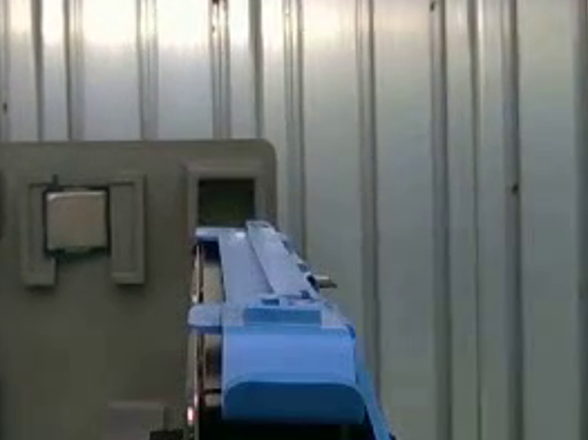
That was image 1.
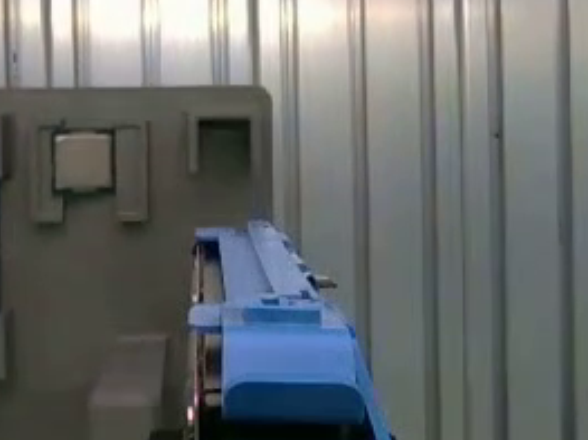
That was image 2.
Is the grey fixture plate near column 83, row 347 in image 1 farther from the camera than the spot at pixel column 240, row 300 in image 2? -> Yes.
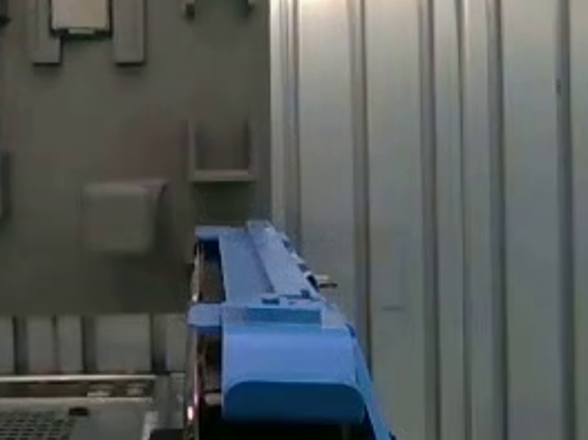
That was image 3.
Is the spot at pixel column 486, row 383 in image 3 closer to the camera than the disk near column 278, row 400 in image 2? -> No.
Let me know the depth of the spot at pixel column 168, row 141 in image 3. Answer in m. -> 0.500 metres.
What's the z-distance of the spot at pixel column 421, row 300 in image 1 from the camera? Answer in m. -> 0.505 metres.
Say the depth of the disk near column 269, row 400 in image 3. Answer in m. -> 0.120 metres.
